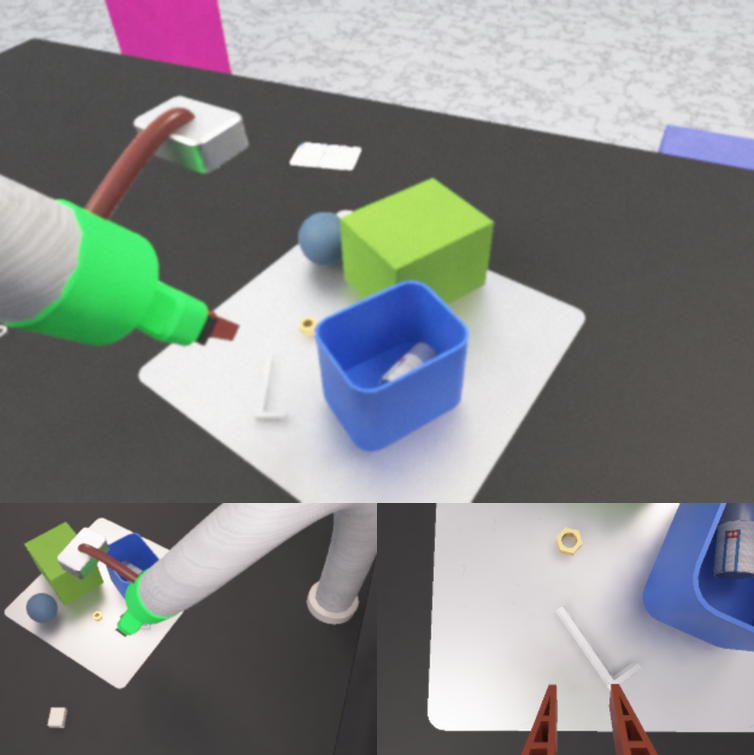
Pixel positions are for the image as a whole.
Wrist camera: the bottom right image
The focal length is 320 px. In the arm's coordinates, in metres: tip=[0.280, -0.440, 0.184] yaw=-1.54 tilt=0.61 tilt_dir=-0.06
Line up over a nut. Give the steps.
Nut: pixel (572, 534)
Spot straight below the gripper: (569, 670)
Error right in the image ≈ 0.003 m
Error up in the image ≈ 0.094 m
Image right, in the arm's axes = (cos(yaw), sin(yaw)) = (cos(-1.54), sin(-1.54)) = (0.031, -1.000)
Image up, in the arm's axes = (-sin(yaw), cos(yaw)) = (1.000, 0.031)
Move = error right × image right + error up × image up = 0.003 × (0.031, -1.000) + 0.094 × (1.000, 0.031) = (0.094, 0.000) m
Target = tip + move = (0.280, -0.440) + (0.094, 0.000) = (0.374, -0.440) m
Distance to move = √(0.094² + 0.000²) = 0.094 m
Lined up before moving (within 0.02 m)? 0.094 ≥ 0.02, so no
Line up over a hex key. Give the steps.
Hex key: pixel (594, 654)
Spot straight below the gripper: (569, 670)
Error right in the image ≈ 0.016 m
Error up in the image ≈ 0.012 m
Image right, in the arm's axes = (cos(yaw), sin(yaw)) = (cos(-1.54), sin(-1.54)) = (0.031, -1.000)
Image up, in the arm's axes = (-sin(yaw), cos(yaw)) = (1.000, 0.031)
Move = error right × image right + error up × image up = 0.016 × (0.031, -1.000) + 0.012 × (1.000, 0.031) = (0.012, -0.016) m
Target = tip + move = (0.280, -0.440) + (0.012, -0.016) = (0.292, -0.456) m
Distance to move = √(0.012² + (-0.016)²) = 0.02000 m
Lined up before moving (within 0.02 m)? 0.02000 ≥ 0.02, so no
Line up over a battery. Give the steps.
Battery: pixel (739, 538)
Spot straight below the gripper: (569, 670)
Error right in the image ≈ 0.109 m
Error up in the image ≈ 0.086 m
Image right, in the arm's axes = (cos(yaw), sin(yaw)) = (cos(-1.54), sin(-1.54)) = (0.031, -1.000)
Image up, in the arm's axes = (-sin(yaw), cos(yaw)) = (1.000, 0.031)
Move = error right × image right + error up × image up = 0.109 × (0.031, -1.000) + 0.086 × (1.000, 0.031) = (0.089, -0.106) m
Target = tip + move = (0.280, -0.440) + (0.089, -0.106) = (0.369, -0.546) m
Distance to move = √(0.089² + (-0.106)²) = 0.138 m
Lined up before moving (within 0.02 m)? 0.138 ≥ 0.02, so no
